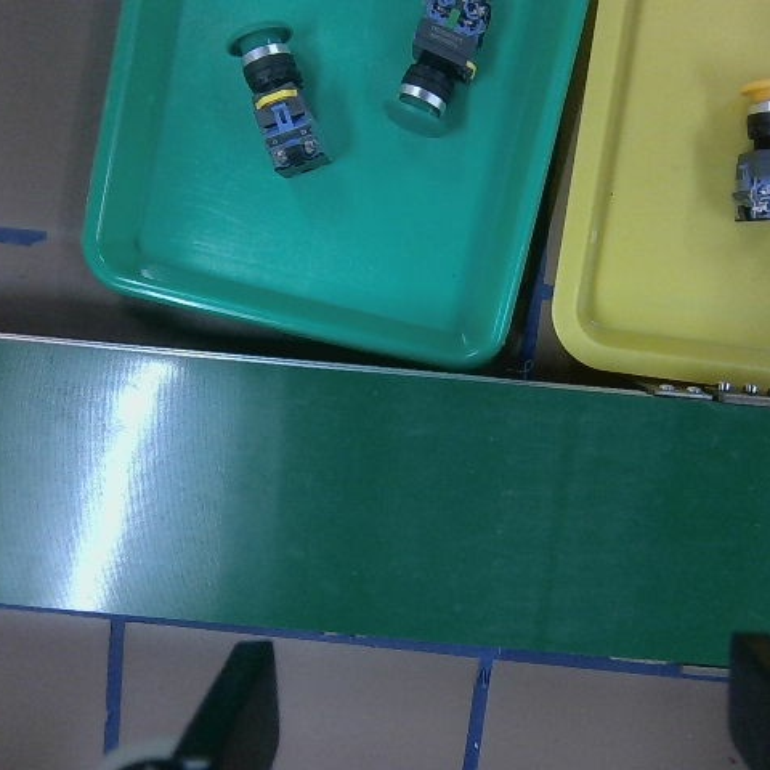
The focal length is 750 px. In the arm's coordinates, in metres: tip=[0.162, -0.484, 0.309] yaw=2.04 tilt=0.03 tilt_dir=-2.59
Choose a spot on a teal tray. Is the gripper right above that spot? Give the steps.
Teal tray: pixel (392, 249)
Where the gripper would land: (467, 455)
Gap right in the picture ≈ -0.041 m
Gap up in the picture ≈ 0.117 m
Picture right, in the arm's axes = (cos(yaw), sin(yaw)) = (cos(2.04), sin(2.04)) = (-0.452, 0.892)
Picture up, in the arm's axes = (-sin(yaw), cos(yaw)) = (-0.892, -0.452)
Move = gap right × picture right + gap up × picture up = -0.041 × (-0.452, 0.892) + 0.117 × (-0.892, -0.452) = (-0.086, -0.089) m
Target = tip + move = (0.162, -0.484) + (-0.086, -0.089) = (0.076, -0.573) m
Length of the move = √((-0.086)² + (-0.089)²) = 0.124 m
Lined up (within 0.02 m)? 0.124 ≥ 0.02, so no
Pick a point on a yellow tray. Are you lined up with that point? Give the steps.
Yellow tray: pixel (672, 289)
Where the gripper would land: (467, 455)
Gap right in the picture ≈ 0.129 m
Gap up in the picture ≈ 0.089 m
Picture right, in the arm's axes = (cos(yaw), sin(yaw)) = (cos(2.04), sin(2.04)) = (-0.452, 0.892)
Picture up, in the arm's axes = (-sin(yaw), cos(yaw)) = (-0.892, -0.452)
Move = gap right × picture right + gap up × picture up = 0.129 × (-0.452, 0.892) + 0.089 × (-0.892, -0.452) = (-0.138, 0.075) m
Target = tip + move = (0.162, -0.484) + (-0.138, 0.075) = (0.024, -0.409) m
Length of the move = √((-0.138)² + 0.075²) = 0.157 m
Lined up (within 0.02 m)? 0.157 ≥ 0.02, so no
